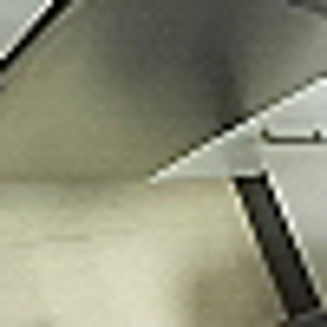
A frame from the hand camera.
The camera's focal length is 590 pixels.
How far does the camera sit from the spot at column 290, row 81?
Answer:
41.7 inches.
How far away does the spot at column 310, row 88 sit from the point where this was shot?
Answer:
45.0 inches.
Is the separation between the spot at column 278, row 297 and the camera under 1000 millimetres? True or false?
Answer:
False.
